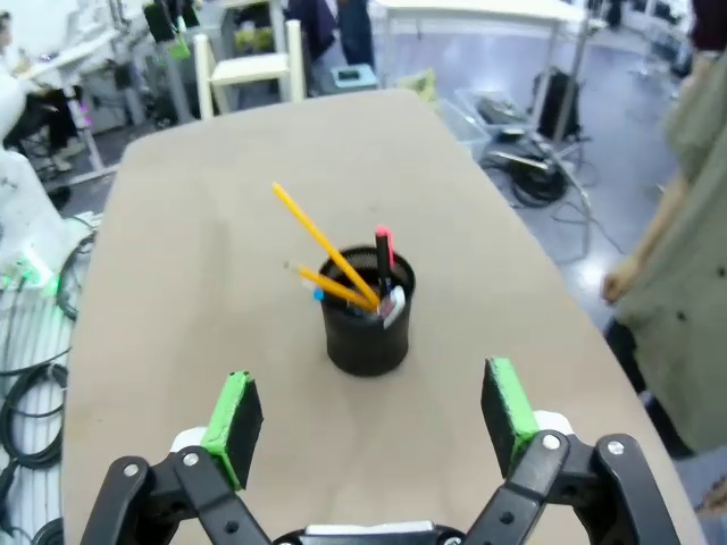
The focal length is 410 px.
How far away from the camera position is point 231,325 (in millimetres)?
419

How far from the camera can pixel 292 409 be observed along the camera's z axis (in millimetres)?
360

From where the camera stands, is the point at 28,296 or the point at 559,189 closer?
the point at 28,296

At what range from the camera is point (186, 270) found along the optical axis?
0.471 m

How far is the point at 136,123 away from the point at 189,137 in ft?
5.745

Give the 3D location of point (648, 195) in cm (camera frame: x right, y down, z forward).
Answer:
(171.7, -52.5, 203.8)

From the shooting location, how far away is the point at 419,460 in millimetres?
328

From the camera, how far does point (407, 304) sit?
0.327 meters

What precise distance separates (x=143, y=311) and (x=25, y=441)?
1.097ft

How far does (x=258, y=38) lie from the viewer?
9.729 feet

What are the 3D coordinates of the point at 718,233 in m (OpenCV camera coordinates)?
(0.411, -0.057, 0.347)

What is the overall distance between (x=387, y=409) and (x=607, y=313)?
151.6 cm

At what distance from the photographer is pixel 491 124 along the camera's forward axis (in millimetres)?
2191

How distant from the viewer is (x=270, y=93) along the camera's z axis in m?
2.619

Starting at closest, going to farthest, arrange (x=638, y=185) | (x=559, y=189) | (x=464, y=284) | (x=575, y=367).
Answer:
(x=575, y=367) → (x=464, y=284) → (x=559, y=189) → (x=638, y=185)

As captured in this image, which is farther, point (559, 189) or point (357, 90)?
point (559, 189)

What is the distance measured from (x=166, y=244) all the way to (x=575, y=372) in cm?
51.2
